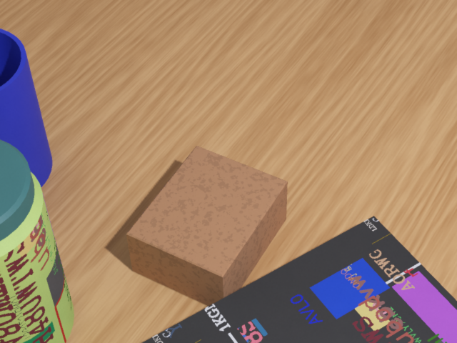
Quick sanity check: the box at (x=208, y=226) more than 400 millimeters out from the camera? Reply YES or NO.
YES
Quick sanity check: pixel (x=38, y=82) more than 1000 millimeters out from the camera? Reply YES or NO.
NO
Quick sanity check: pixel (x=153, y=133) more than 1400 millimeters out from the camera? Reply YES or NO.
NO
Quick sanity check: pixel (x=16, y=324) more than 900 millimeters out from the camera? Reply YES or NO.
NO
